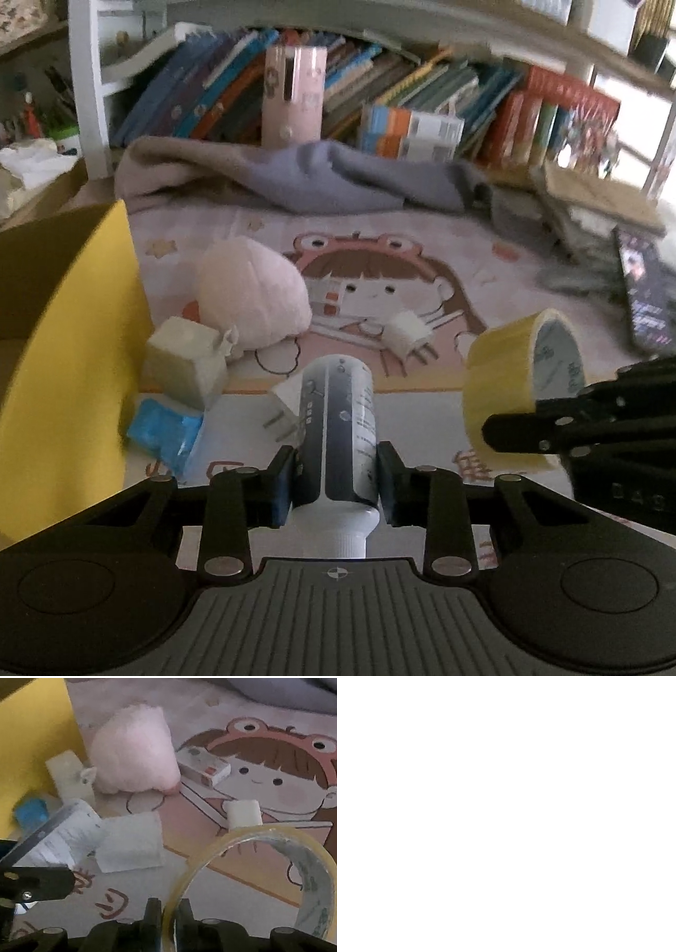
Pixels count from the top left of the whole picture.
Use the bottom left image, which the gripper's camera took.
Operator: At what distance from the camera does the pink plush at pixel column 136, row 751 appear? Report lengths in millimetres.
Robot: About 278 millimetres
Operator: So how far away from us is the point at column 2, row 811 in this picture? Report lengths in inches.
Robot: About 11.7 inches
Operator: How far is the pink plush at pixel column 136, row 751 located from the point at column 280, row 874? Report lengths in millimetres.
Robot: About 154 millimetres
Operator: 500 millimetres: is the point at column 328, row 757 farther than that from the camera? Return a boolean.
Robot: False
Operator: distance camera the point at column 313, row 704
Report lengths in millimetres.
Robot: About 394 millimetres
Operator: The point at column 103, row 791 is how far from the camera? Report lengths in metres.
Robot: About 0.309 metres
